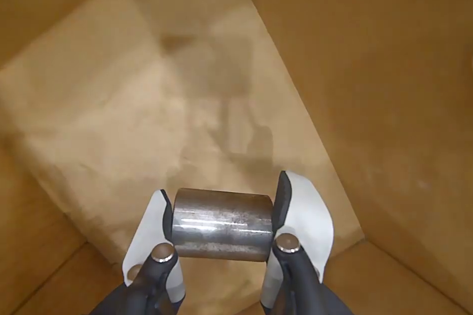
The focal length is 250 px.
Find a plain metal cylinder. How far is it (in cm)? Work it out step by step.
Location: (218, 224)
Endpoints: (220, 258), (225, 191)
Apparent size = sqrt((225 - 220)^2 + (258 - 191)^2) = 67 px
Real size: about 3.1 cm
Depth = focal length * real size / apparent size = 250 * 3.1 / 67 = 11.6 cm
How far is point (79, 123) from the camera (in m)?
0.189
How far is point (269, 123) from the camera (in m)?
0.201
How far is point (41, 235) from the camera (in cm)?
17.9
